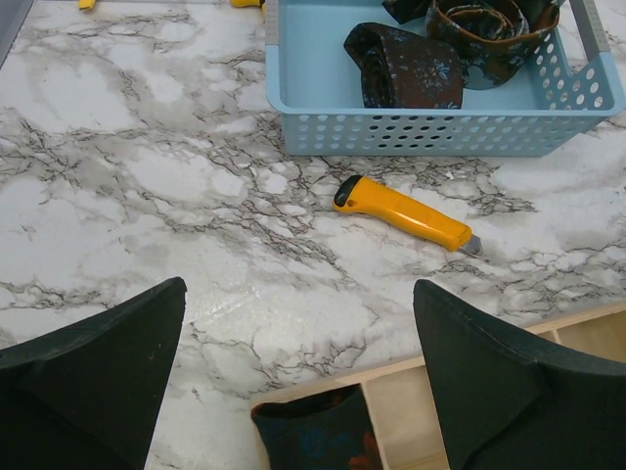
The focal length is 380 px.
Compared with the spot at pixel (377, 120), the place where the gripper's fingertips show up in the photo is lower.
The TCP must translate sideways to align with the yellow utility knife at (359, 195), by 0.045 m right.
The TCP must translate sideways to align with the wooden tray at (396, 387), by 0.073 m right.
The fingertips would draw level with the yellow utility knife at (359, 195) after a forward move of 0.168 m.
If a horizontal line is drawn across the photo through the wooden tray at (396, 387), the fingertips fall above it.
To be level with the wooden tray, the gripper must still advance 0.028 m.
